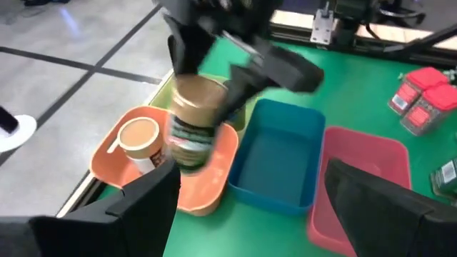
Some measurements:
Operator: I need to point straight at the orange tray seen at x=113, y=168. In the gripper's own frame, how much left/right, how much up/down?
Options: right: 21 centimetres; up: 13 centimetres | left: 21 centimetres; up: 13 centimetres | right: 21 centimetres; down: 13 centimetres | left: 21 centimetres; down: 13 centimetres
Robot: left: 21 centimetres; down: 13 centimetres
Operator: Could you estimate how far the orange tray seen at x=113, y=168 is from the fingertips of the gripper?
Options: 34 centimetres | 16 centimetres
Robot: 34 centimetres
